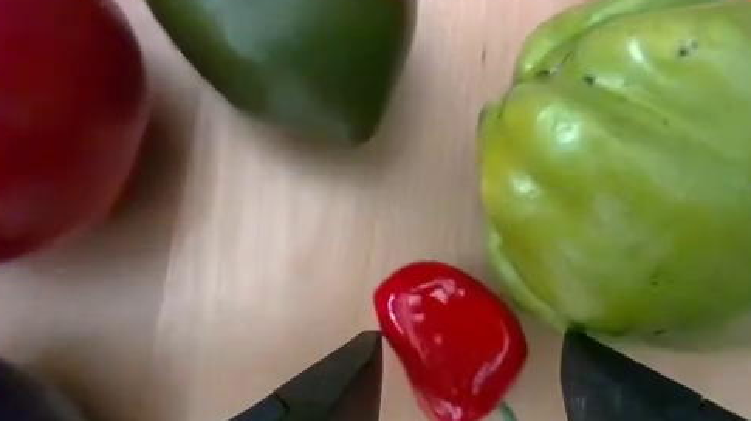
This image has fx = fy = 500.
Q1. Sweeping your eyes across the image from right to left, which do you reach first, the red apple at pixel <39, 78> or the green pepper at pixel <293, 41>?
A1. The green pepper.

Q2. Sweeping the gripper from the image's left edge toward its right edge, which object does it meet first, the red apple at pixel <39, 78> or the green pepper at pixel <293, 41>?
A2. The red apple.

